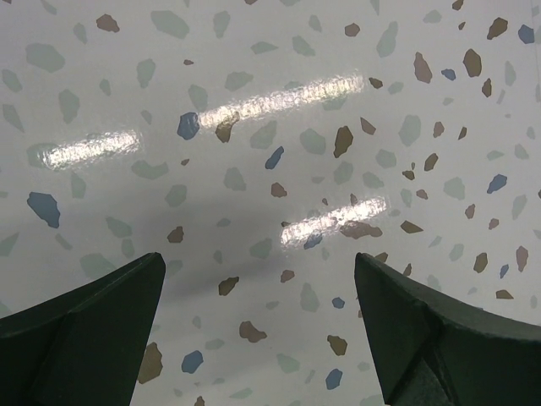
Tell me how far into the scene the point at x=107, y=101 sits, measured from the camera.
[A] 26.4 cm
[B] 39.5 cm
[C] 17.6 cm
[D] 11.8 cm
C
What's the z-distance of the point at x=398, y=71 from the camera?
[A] 38.0 cm
[B] 21.4 cm
[C] 12.0 cm
B
depth of the point at x=476, y=213
[A] 4.1 cm
[B] 13.4 cm
[C] 7.4 cm
[D] 24.2 cm
D
nearer the camera? the point at x=319, y=178 or the point at x=101, y=369
[A] the point at x=319, y=178
[B] the point at x=101, y=369
B
What is the distance between the camera and the point at x=518, y=67?
[A] 13.2 cm
[B] 23.5 cm
B
If I'm looking through this camera, how far away is the point at x=477, y=27?
[A] 22.3 cm
[B] 5.4 cm
[C] 11.0 cm
[D] 2.6 cm
A
